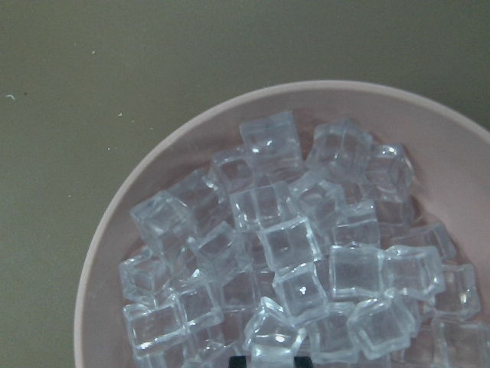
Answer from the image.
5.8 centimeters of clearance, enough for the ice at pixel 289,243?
Yep.

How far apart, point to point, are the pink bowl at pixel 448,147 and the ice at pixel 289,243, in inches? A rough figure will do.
Just about 3 inches.

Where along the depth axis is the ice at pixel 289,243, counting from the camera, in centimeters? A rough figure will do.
The camera is 17 centimeters from the ice at pixel 289,243.

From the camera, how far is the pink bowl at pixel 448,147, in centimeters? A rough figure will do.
Looks like 15 centimeters.

